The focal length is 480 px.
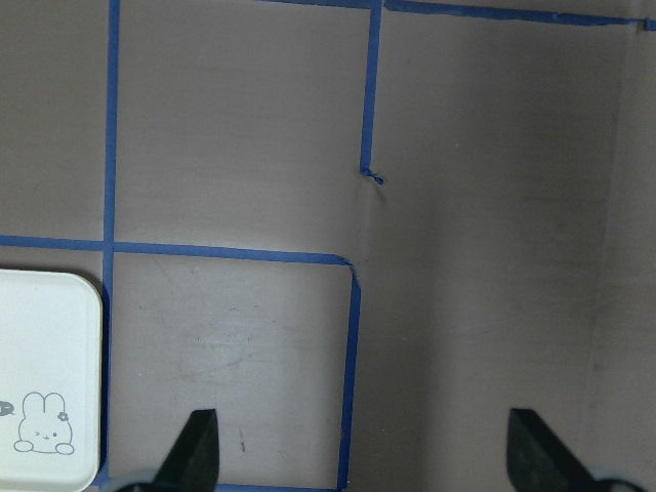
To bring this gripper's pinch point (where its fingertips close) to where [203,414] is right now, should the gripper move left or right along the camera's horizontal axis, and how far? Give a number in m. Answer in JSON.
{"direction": "left", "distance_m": 0.050}

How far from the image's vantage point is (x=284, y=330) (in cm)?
46.7

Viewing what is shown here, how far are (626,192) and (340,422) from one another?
36.0 centimetres

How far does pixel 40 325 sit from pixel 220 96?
0.282m

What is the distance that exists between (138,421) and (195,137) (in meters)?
0.285

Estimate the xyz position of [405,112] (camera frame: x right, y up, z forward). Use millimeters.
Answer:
(71, 128, 450)

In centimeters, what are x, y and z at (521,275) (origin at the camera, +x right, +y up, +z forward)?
(18.7, -2.7, 46.6)

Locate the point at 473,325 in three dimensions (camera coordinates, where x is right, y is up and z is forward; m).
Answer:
(0.141, -0.076, 0.470)

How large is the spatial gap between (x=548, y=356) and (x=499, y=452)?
11.0 centimetres

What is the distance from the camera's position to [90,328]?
1.509 feet

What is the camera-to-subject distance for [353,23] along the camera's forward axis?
1.448ft

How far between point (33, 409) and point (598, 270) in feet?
1.882

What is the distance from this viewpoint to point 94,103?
44.5 centimetres

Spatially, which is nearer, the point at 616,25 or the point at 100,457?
the point at 616,25

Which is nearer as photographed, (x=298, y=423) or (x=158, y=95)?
(x=158, y=95)

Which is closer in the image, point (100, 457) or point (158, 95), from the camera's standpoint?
point (158, 95)

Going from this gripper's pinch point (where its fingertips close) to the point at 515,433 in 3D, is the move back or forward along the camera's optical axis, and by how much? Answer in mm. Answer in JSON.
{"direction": "back", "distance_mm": 19}

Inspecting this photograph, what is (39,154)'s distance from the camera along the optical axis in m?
0.448

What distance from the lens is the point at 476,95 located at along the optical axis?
1.474 ft

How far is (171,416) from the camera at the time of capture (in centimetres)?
47.3

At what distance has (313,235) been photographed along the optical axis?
459mm

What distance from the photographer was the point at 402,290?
1.526 ft

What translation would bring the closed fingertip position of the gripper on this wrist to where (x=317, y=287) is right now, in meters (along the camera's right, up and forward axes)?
(-0.025, 0.019, 0.304)

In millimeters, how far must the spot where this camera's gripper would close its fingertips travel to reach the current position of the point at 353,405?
330

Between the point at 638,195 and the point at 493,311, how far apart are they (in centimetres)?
17.9
